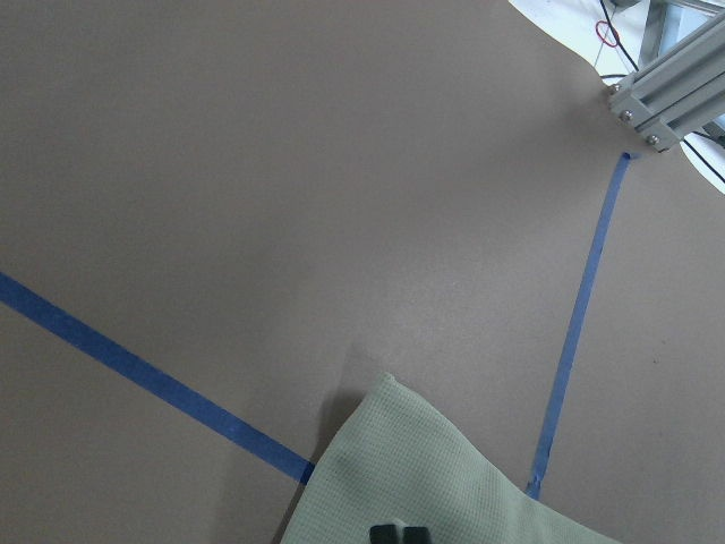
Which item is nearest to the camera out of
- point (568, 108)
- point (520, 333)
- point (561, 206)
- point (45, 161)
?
point (45, 161)

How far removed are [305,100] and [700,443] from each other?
0.358m

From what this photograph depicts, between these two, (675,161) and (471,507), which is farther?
(675,161)

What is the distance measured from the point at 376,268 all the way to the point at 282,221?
0.195ft

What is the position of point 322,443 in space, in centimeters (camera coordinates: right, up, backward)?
(-2.0, -8.2, -25.6)

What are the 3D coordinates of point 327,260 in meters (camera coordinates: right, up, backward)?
(-0.019, 0.008, -0.291)

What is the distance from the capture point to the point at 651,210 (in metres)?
0.434

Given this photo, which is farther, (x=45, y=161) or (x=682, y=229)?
(x=682, y=229)

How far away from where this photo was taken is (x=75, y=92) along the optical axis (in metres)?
0.260

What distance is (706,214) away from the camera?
18.39 inches

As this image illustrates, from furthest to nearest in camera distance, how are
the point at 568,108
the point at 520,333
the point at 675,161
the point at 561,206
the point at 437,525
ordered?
the point at 675,161 > the point at 568,108 > the point at 561,206 > the point at 520,333 > the point at 437,525

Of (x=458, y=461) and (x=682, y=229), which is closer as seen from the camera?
(x=458, y=461)

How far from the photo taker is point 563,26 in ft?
2.179

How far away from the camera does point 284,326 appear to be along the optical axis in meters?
0.268

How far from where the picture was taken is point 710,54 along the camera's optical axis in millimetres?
379

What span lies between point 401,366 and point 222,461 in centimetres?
10.4

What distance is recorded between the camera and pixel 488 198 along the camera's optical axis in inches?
14.08

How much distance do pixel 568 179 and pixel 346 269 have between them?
209 millimetres

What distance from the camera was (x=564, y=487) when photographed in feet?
1.012

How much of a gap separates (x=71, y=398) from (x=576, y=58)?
452 millimetres

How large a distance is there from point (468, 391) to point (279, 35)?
0.800 feet

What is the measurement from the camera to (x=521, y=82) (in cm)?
41.4

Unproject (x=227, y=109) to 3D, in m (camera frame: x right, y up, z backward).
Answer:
(-0.076, 0.092, -0.294)
